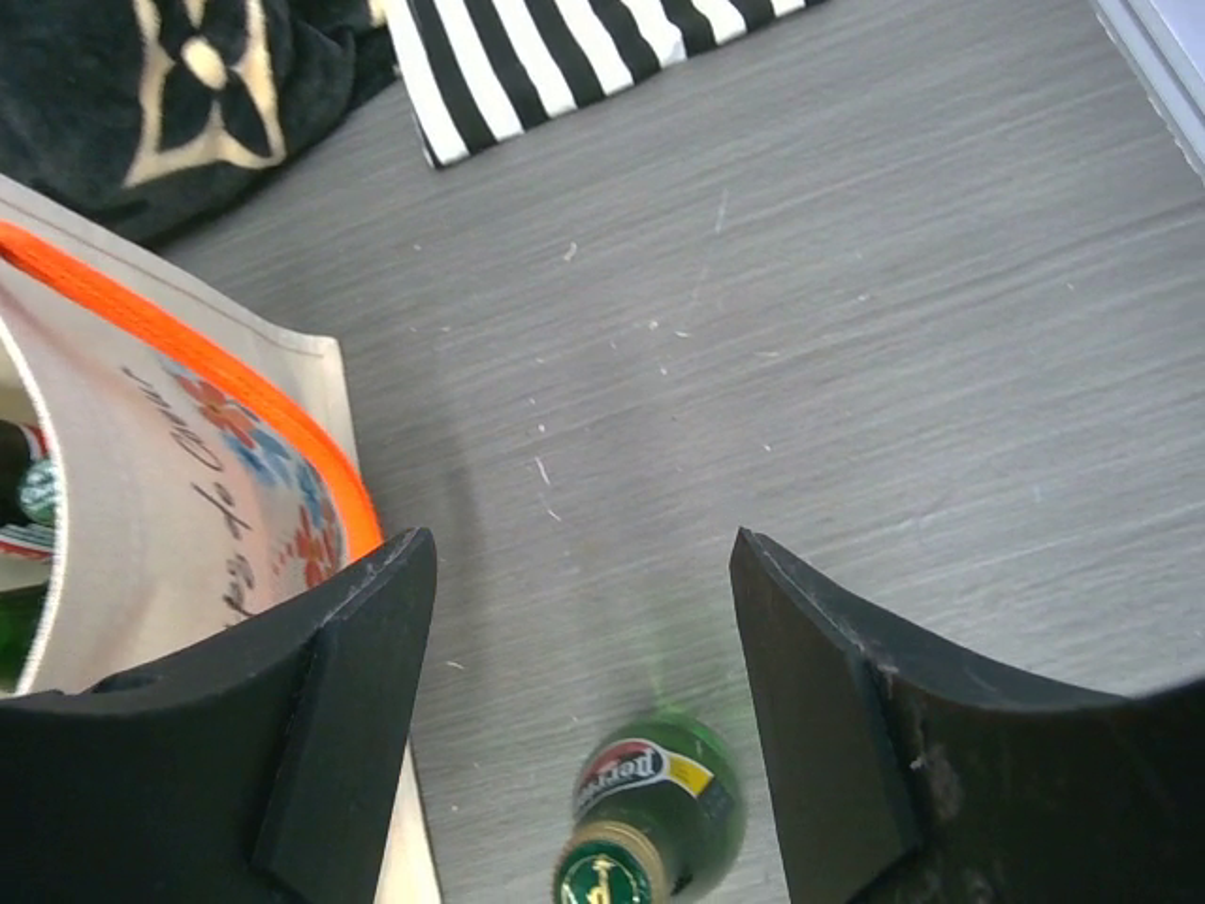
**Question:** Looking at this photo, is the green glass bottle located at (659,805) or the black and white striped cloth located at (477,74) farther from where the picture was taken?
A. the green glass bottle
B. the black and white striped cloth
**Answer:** B

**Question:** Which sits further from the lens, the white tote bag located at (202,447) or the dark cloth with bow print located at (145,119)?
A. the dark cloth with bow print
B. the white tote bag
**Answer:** A

